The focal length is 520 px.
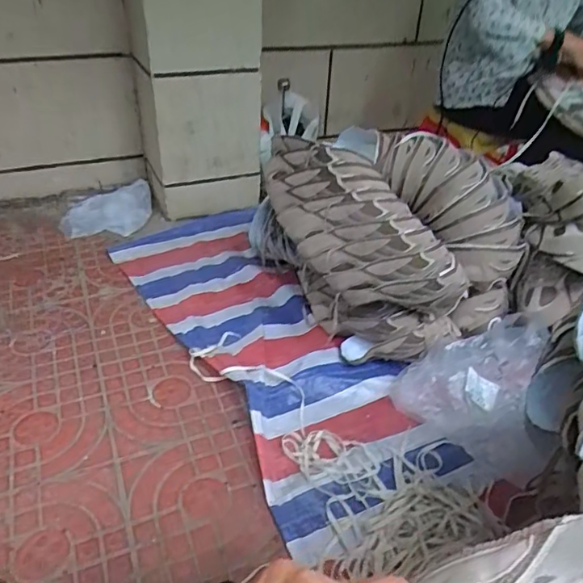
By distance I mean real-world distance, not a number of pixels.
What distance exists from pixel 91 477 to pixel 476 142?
3.922 ft

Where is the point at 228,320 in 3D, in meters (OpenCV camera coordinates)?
(-0.144, 0.066, 1.196)

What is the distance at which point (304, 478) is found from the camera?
0.88 m

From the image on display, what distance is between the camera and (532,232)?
3.312ft

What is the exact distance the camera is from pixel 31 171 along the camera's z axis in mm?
1390

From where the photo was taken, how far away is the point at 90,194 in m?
1.53

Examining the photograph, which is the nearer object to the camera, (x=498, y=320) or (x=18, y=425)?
(x=18, y=425)

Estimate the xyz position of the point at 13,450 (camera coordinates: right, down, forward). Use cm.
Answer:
(-48.7, 27.8, 91.0)

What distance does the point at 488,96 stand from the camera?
4.187 feet

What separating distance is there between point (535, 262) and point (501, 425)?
346 mm

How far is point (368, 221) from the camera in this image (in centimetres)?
94.2

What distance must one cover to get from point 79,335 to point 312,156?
0.64m

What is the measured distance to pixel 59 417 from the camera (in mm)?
965

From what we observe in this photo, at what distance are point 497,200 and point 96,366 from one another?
0.87 meters

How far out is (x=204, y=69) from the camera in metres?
1.06

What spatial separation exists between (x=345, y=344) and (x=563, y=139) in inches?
28.43

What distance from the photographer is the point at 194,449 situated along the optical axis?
3.032 feet

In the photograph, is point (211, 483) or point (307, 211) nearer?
point (211, 483)

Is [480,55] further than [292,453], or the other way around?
[480,55]

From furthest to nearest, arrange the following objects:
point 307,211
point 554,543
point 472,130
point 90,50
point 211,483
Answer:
point 472,130
point 90,50
point 307,211
point 211,483
point 554,543

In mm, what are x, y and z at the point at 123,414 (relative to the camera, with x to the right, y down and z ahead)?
(-319, 234, 985)

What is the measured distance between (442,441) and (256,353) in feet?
1.33

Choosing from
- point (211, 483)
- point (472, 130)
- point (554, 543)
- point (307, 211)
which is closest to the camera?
point (554, 543)
